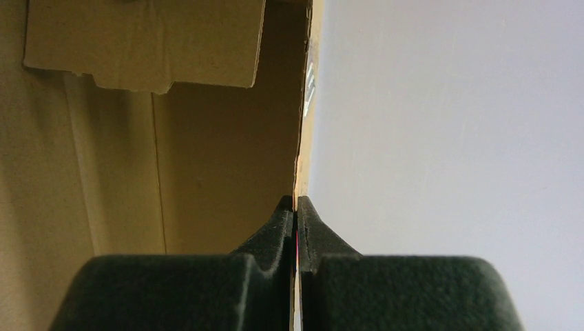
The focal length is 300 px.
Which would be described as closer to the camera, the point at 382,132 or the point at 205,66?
the point at 205,66

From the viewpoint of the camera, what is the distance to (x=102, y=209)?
0.496 feet

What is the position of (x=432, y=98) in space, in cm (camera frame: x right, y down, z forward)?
(25.1, -13.4, 55.5)

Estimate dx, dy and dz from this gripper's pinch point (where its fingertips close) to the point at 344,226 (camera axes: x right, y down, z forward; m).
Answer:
(0.109, 0.113, 0.536)

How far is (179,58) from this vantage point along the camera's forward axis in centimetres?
10.0

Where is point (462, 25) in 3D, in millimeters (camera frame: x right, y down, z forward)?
(283, -248, 509)

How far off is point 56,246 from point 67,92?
67 mm

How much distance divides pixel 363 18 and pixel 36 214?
57.5 cm

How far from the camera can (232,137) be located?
0.177 meters

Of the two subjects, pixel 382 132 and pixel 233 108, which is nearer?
pixel 233 108

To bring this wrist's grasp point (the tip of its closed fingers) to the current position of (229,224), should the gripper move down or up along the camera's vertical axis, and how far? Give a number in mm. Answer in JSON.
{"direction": "down", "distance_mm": 19}

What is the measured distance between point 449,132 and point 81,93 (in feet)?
1.893

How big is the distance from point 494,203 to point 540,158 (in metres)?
0.110

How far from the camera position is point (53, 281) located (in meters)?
0.132

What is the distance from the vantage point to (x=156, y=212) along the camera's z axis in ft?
0.632

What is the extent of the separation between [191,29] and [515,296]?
30.14 inches

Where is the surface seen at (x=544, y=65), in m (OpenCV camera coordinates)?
(0.410, -0.174, 0.491)

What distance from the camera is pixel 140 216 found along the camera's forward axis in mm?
179

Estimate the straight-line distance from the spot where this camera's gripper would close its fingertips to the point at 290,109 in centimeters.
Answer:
5.3

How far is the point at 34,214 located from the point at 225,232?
0.319ft

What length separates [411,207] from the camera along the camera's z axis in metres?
0.624

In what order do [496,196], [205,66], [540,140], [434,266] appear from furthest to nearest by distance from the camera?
[496,196], [540,140], [205,66], [434,266]

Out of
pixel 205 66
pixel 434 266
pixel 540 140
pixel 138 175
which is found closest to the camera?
pixel 434 266

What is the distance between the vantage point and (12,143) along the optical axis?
0.357ft

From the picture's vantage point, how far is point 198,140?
7.11 inches

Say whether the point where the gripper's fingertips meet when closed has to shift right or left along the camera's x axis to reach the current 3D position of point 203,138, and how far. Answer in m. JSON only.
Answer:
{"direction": "left", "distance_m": 0.055}

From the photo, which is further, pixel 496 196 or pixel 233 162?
pixel 496 196
